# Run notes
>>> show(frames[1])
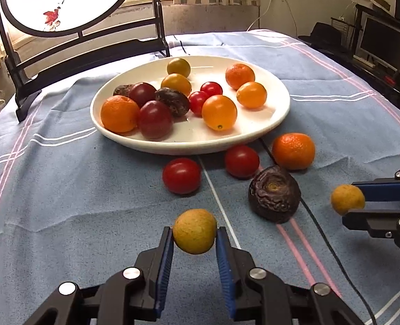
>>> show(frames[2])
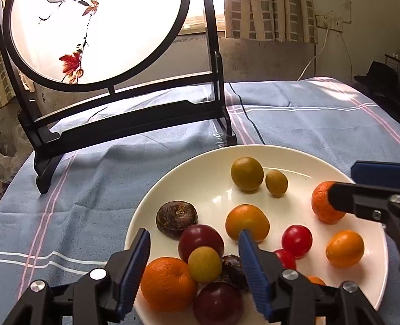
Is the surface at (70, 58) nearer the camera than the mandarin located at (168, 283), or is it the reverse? the mandarin located at (168, 283)
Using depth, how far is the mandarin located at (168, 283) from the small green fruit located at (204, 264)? ~1.2 inches
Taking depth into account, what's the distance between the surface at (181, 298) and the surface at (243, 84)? ~21.3 inches
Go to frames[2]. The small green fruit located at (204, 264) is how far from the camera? ~5.4 inches
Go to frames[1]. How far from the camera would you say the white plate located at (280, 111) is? ~8.7 inches
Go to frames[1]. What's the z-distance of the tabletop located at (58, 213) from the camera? ~6.4 inches
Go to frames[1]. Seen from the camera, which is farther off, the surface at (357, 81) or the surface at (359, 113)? the surface at (357, 81)
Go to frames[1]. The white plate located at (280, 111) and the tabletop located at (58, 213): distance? ~9.9 inches
